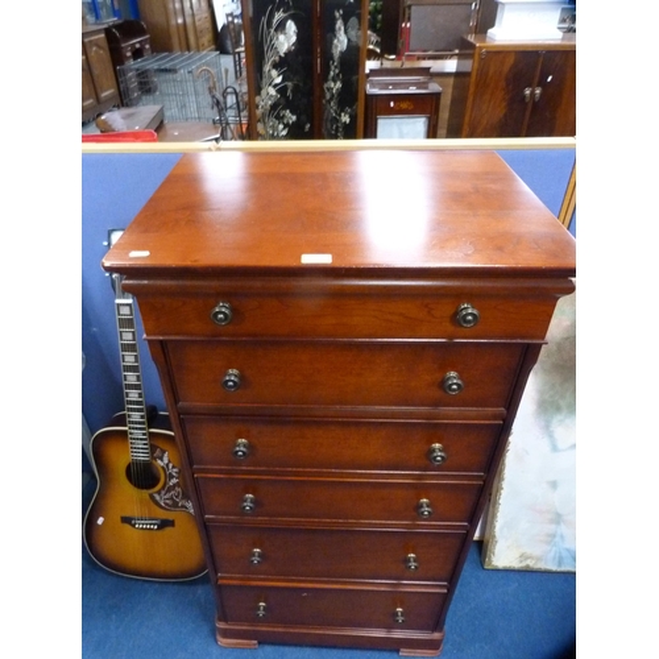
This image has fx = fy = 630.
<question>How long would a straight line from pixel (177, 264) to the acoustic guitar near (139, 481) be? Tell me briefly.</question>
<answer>The acoustic guitar near (139, 481) lies at a distance from pixel (177, 264) of about 0.86 m.</answer>
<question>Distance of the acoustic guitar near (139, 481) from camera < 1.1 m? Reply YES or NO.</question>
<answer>NO</answer>
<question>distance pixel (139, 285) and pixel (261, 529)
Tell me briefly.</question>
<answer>The distance of pixel (139, 285) from pixel (261, 529) is about 0.66 m.</answer>
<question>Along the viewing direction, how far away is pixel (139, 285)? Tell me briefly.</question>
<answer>The z-distance from the camera to pixel (139, 285) is 1.07 m.</answer>
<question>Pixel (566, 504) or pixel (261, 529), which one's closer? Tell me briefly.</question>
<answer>Pixel (261, 529) and pixel (566, 504) differ in depth, and the closer of them is pixel (261, 529).</answer>
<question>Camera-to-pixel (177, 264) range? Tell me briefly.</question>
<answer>In this image, the depth of pixel (177, 264) is roughly 1.05 m.</answer>
